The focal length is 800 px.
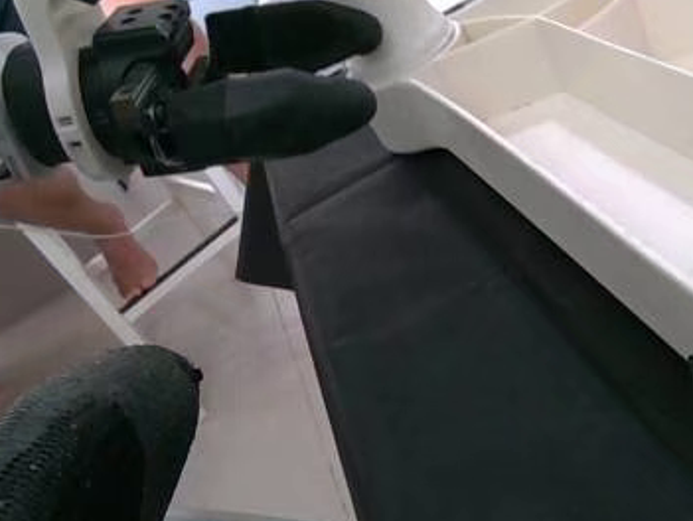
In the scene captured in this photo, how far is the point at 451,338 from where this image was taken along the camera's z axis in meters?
0.254

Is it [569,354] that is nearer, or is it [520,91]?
[569,354]

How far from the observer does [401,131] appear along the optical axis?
37.7cm

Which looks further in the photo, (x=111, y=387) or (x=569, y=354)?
(x=569, y=354)

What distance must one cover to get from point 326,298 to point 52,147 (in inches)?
4.70

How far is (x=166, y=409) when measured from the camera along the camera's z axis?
0.300 feet

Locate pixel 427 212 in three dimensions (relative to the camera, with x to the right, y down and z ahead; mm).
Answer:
(34, -20, 336)

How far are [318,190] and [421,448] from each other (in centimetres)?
21.8

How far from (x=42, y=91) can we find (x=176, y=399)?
9.26 inches

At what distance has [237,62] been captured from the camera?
34.5 centimetres

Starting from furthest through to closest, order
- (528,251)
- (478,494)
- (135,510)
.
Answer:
(528,251), (478,494), (135,510)

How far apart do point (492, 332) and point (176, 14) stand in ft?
0.549

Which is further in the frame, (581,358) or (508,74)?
(508,74)

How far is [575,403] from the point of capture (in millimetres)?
207

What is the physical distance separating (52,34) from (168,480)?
22.0 centimetres

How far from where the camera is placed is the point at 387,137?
0.392m

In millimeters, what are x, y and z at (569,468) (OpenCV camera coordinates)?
(54, 50, 190)

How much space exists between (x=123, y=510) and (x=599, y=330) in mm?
173

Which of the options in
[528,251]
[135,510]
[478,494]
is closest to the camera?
[135,510]

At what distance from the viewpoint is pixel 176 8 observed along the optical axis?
311 millimetres

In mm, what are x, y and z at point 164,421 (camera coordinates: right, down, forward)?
(-20, 18, 90)

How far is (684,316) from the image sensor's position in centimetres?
17.4

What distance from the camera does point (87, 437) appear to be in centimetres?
7.6
